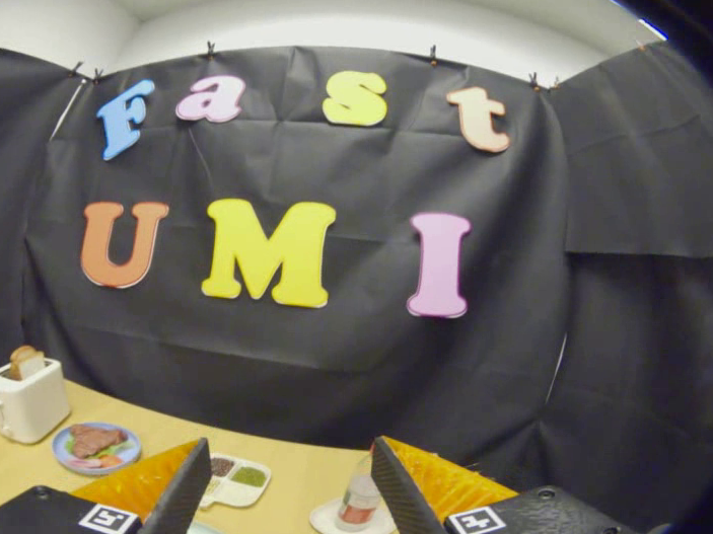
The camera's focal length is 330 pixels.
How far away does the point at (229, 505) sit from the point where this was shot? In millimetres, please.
about 364 millimetres
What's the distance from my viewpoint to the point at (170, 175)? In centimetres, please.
about 79.9 centimetres
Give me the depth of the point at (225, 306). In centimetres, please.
about 79.2 centimetres
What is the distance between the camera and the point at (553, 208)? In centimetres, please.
about 86.4 centimetres
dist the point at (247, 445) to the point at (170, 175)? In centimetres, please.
about 85.3 centimetres
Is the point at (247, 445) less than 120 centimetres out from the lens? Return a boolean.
true
